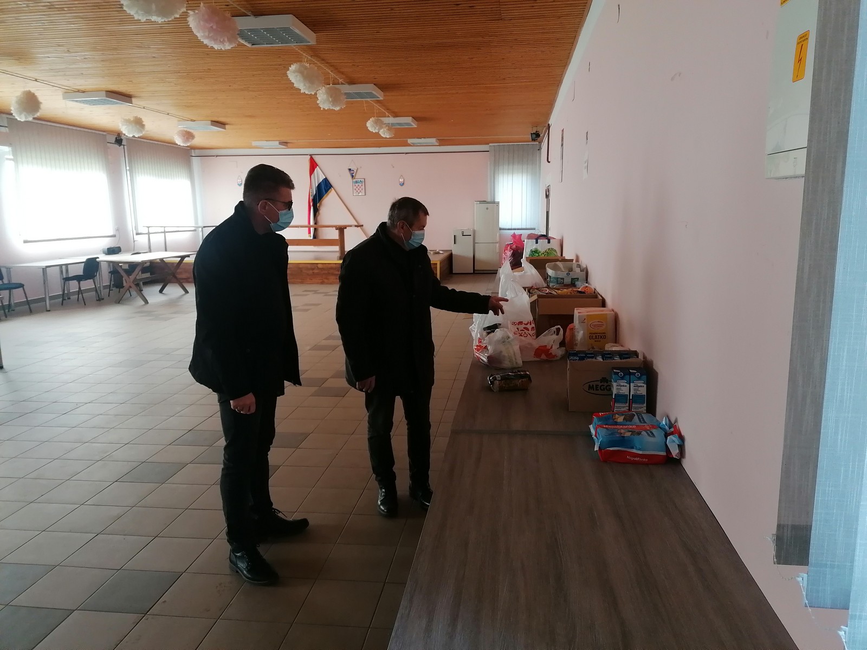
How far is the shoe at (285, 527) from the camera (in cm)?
339.6
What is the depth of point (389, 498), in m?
3.631
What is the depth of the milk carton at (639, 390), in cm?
295.7
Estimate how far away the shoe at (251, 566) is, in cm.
302.0
